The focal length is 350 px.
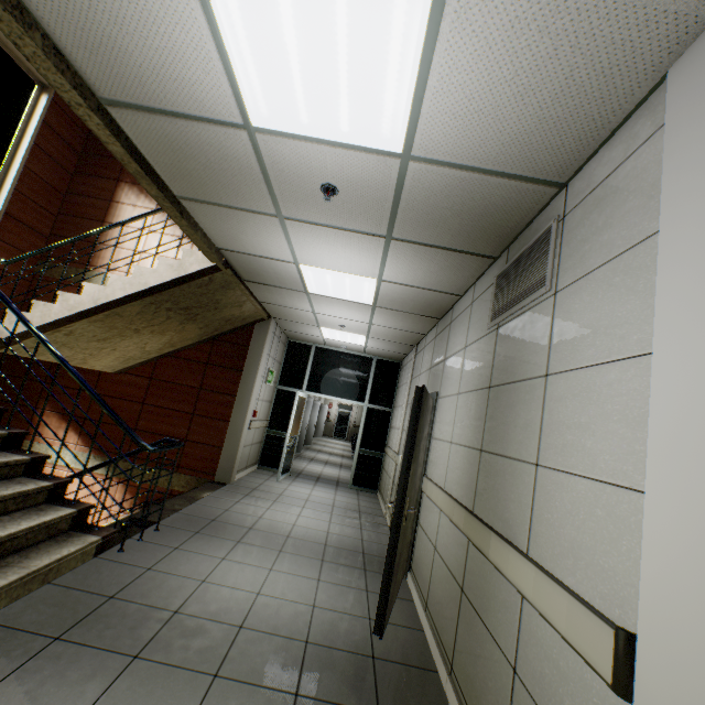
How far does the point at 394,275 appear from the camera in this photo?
13.0 ft

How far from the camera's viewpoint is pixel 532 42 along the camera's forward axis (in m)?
1.44

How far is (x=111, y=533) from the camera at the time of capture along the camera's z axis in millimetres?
3281

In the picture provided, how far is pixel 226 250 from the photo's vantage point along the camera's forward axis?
4.25m

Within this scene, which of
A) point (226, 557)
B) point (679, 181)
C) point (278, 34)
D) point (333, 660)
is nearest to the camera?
point (679, 181)

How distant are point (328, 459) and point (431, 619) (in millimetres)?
9922

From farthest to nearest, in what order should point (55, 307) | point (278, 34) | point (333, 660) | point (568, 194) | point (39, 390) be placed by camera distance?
point (39, 390) > point (55, 307) > point (333, 660) > point (568, 194) > point (278, 34)

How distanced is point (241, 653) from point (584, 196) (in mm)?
3525

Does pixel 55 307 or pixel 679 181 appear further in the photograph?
pixel 55 307

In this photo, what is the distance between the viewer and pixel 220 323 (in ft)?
21.1

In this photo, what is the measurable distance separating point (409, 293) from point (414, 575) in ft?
10.5

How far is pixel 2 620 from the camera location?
2205 mm

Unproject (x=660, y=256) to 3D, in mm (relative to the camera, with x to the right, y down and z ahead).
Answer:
(1122, -351, 1284)

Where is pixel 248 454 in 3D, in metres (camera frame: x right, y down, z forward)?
(-2.24, 2.19, 7.59)

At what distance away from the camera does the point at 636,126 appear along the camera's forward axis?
5.31ft

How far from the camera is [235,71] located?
185 centimetres

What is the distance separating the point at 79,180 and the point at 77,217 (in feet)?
2.95

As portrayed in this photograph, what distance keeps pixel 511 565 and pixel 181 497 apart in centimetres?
492

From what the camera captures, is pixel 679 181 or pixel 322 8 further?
pixel 322 8

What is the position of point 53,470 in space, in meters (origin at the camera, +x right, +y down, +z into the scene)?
(-2.86, 1.13, 3.38)

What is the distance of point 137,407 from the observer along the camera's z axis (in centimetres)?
684

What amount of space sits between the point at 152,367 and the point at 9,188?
4085mm
